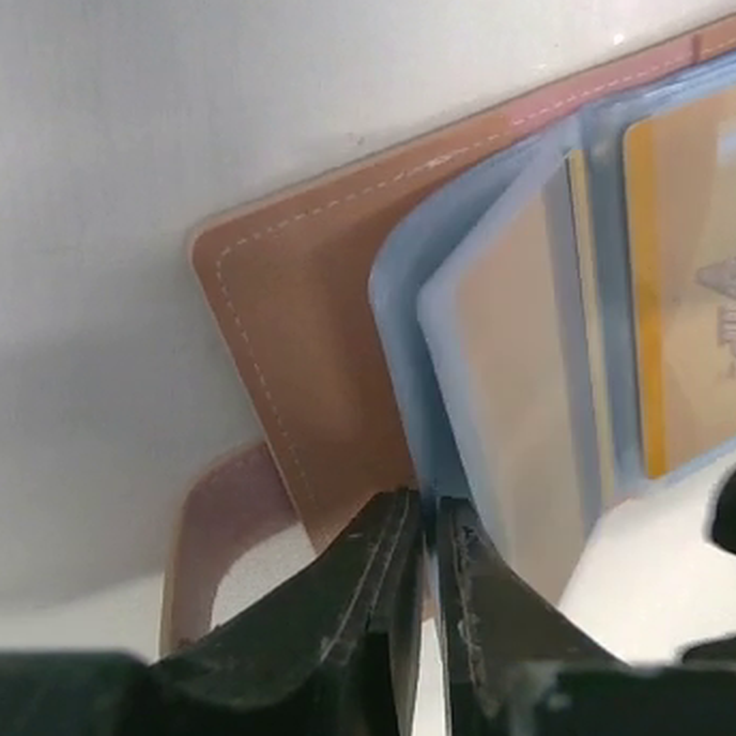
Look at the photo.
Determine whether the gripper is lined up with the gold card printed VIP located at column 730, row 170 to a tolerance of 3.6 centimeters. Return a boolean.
false
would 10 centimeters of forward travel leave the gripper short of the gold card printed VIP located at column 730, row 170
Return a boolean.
false
